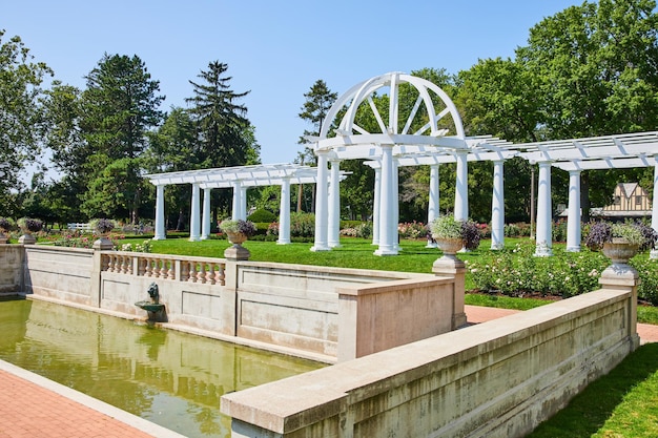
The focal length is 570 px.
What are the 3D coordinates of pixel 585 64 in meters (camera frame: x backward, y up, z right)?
(-38.50, 10.52, 17.50)

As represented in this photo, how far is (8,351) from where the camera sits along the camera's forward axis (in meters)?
12.9

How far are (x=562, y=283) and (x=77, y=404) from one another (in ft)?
40.3

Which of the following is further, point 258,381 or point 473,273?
point 473,273

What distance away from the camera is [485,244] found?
3200cm

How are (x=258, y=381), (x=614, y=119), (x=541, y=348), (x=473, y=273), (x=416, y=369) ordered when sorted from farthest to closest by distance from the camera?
(x=614, y=119), (x=473, y=273), (x=258, y=381), (x=541, y=348), (x=416, y=369)

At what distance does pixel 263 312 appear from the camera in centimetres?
1311

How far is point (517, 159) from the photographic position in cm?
5119

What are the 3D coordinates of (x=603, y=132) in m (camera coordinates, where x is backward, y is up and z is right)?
(-39.56, 6.03, 19.23)

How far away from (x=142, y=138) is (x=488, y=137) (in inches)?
1934

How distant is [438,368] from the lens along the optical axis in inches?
192

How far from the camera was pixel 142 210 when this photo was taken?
2520 inches

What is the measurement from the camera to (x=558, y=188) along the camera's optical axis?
2186 inches

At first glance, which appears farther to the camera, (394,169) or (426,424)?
(394,169)

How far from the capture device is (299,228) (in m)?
39.8

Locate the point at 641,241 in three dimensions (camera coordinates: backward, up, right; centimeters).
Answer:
(-1063, -42, 588)

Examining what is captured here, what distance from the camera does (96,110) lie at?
196ft

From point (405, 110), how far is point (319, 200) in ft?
116

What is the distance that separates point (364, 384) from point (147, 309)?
12.7 m

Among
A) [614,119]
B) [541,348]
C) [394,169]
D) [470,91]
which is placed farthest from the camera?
[470,91]

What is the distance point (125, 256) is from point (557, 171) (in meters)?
36.7

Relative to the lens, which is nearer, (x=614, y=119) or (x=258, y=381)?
(x=258, y=381)

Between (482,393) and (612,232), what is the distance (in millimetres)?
7119
